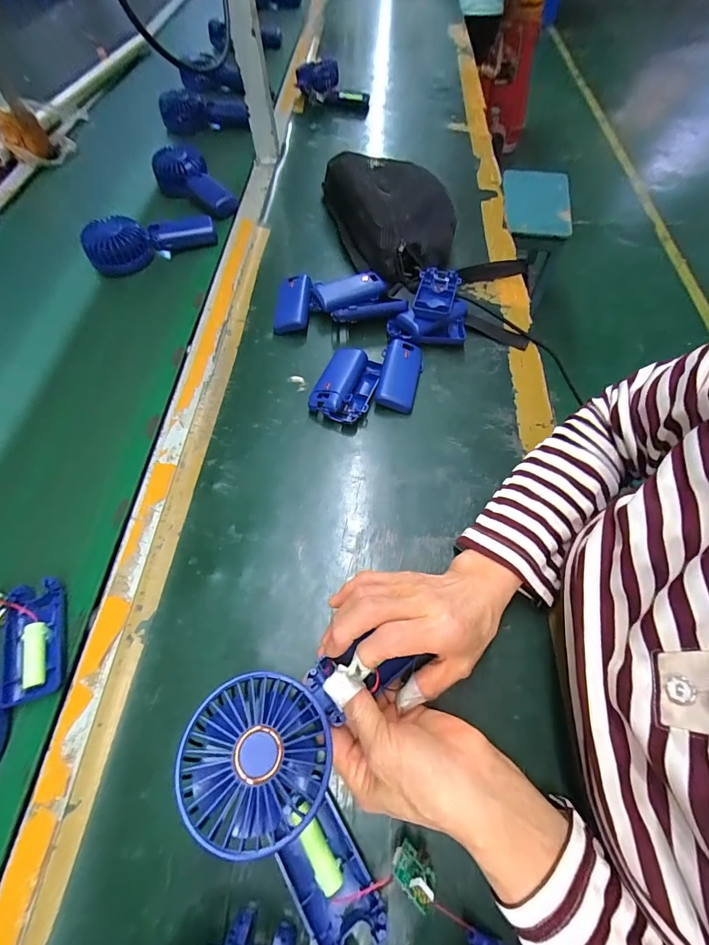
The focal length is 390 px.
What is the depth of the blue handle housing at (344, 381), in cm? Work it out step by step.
Edges: (359, 349), (331, 421)
Real size ≈ 8.7 cm
Apparent size = sqrt((359 - 331)^2 + (421 - 349)^2) = 77 px
Distance = focal length * real size / apparent size = 390 * 8.7 / 77 = 44.1 cm
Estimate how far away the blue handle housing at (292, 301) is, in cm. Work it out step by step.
Edges: (296, 275), (289, 334)
Real size ≈ 7.7 cm
Apparent size = sqrt((296 - 289)^2 + (334 - 275)^2) = 59 px
Distance = focal length * real size / apparent size = 390 * 7.7 / 59 = 50.9 cm
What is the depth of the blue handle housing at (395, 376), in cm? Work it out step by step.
Edges: (408, 342), (390, 410)
Real size ≈ 8.0 cm
Apparent size = sqrt((408 - 390)^2 + (410 - 342)^2) = 70 px
Distance = focal length * real size / apparent size = 390 * 8.0 / 70 = 44.6 cm
